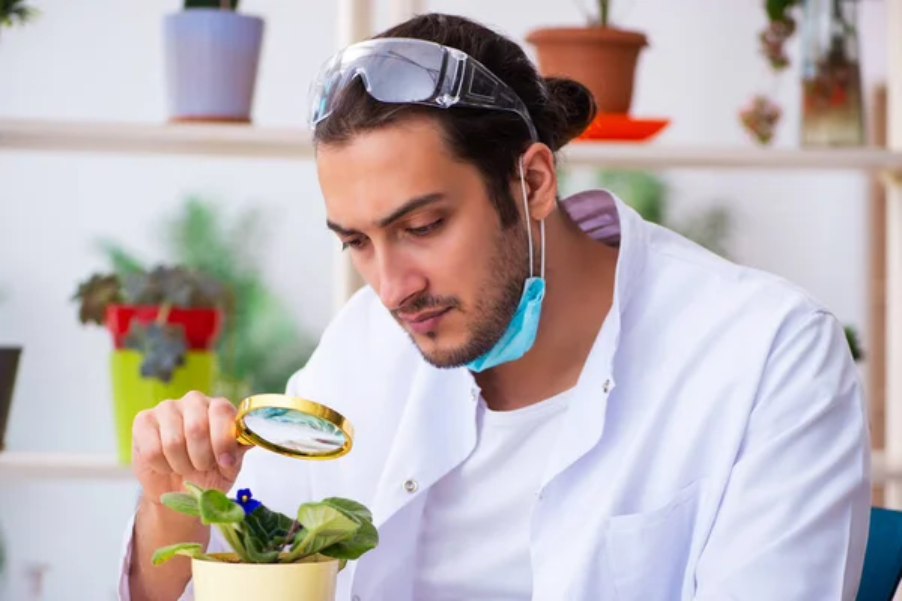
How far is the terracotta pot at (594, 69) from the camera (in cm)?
242.0
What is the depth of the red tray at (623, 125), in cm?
243.4
